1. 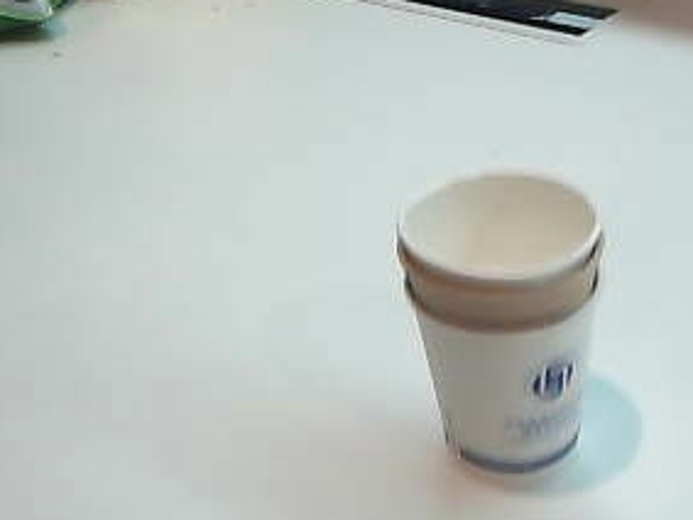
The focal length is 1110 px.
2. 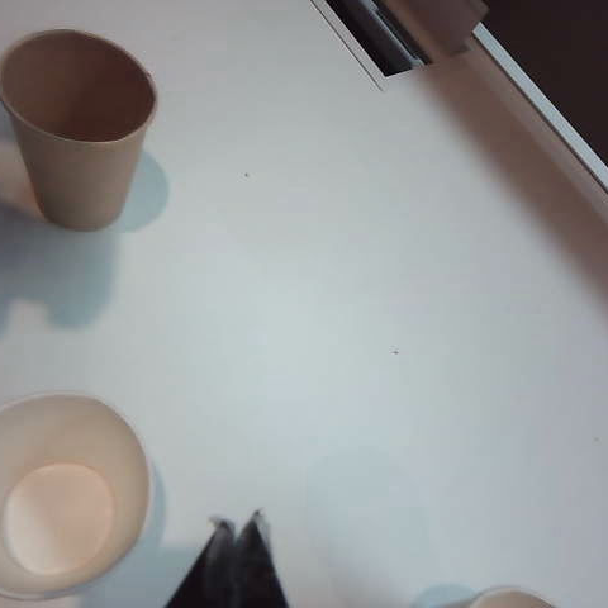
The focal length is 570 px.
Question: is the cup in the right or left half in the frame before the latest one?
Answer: right

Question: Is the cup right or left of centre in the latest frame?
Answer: left

